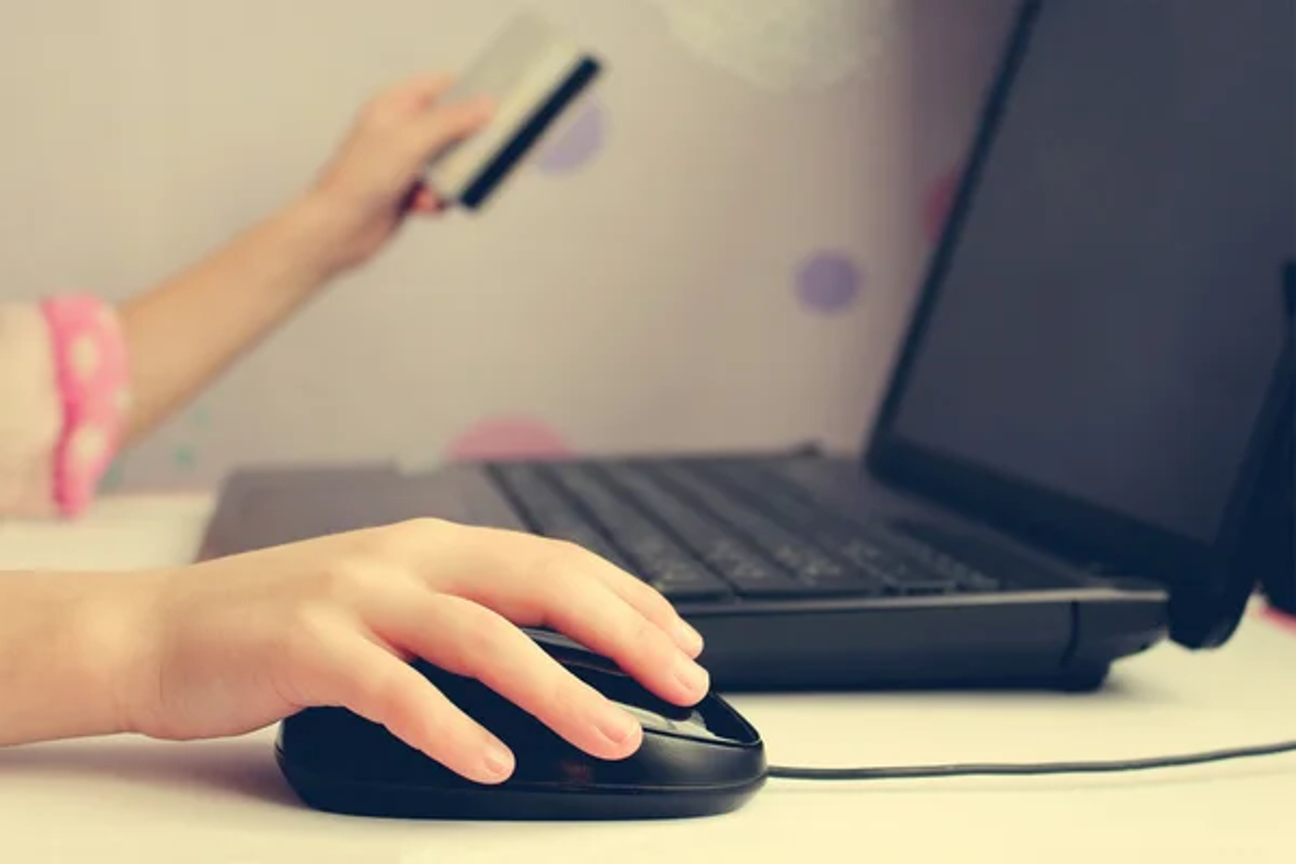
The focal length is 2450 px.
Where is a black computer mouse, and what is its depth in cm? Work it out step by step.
Position in the image: (541, 757)
Endpoints: (281, 761), (761, 752)
Size in pixels = sqrt((761 - 281)**2 + (761 - 752)**2) = 480 px
Real size ~ 10.5 cm
Depth = focal length * real size / size in pixels = 2450 * 10.5 / 480 = 53.6 cm
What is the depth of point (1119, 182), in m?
0.76
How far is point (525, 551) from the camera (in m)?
0.56
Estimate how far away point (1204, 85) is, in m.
0.72
